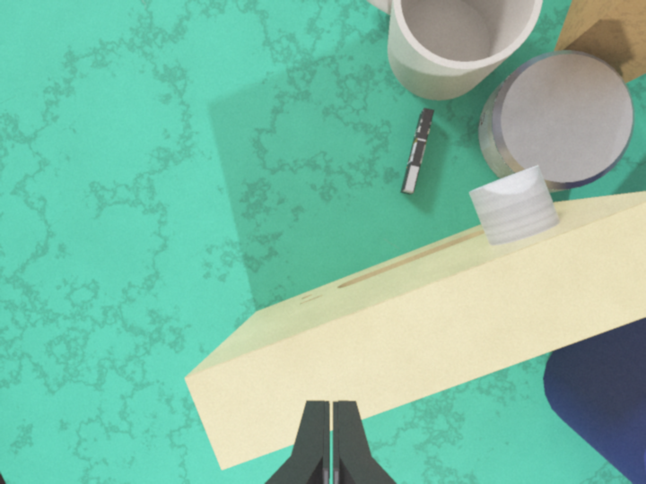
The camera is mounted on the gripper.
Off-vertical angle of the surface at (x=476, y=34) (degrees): 90 deg
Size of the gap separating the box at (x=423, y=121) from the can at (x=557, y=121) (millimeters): 33 mm
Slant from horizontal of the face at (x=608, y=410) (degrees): 90 deg
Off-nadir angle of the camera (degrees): 4 deg
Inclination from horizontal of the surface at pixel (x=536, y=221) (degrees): 3 deg
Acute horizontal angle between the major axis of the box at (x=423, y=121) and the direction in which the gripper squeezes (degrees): 76 deg
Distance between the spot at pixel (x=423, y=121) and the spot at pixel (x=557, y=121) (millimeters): 79 mm
